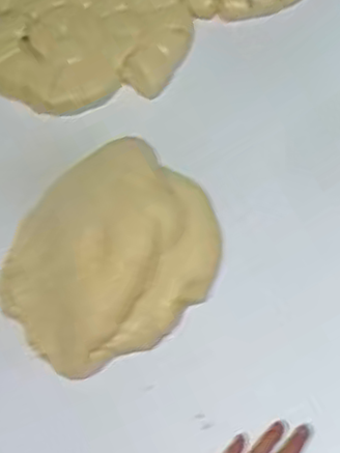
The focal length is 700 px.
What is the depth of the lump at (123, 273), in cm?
76.5
